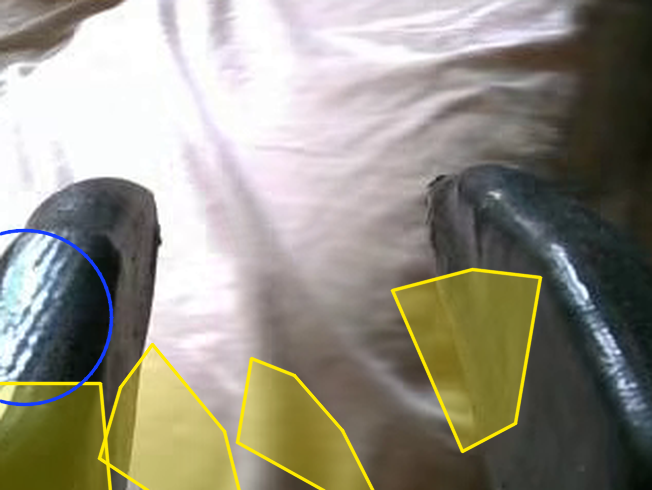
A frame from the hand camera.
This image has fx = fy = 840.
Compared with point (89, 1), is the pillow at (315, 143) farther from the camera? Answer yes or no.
No.

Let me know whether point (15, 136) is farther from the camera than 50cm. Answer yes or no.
No.

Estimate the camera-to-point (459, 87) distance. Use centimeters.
36.9cm.

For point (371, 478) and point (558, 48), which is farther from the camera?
Point (558, 48).

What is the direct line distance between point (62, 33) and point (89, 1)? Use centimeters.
5.1cm.

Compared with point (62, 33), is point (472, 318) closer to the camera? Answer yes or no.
Yes.

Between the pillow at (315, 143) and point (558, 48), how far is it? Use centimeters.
13.2cm.

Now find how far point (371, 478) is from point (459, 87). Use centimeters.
19.5cm.

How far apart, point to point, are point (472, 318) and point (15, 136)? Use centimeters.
35.2cm.

